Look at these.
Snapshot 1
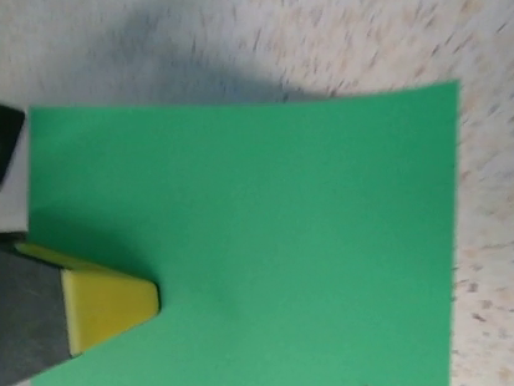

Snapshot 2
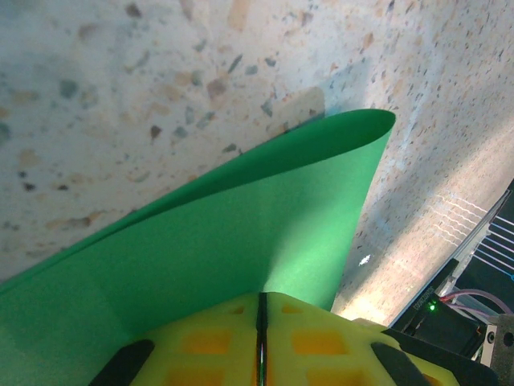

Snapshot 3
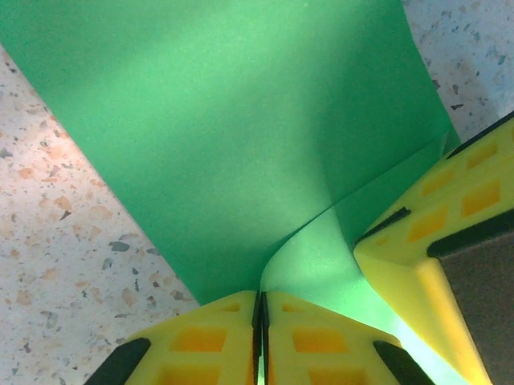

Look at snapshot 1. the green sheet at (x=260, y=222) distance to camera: 21 cm
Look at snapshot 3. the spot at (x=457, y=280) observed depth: 5 cm
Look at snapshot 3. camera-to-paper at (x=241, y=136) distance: 9 cm
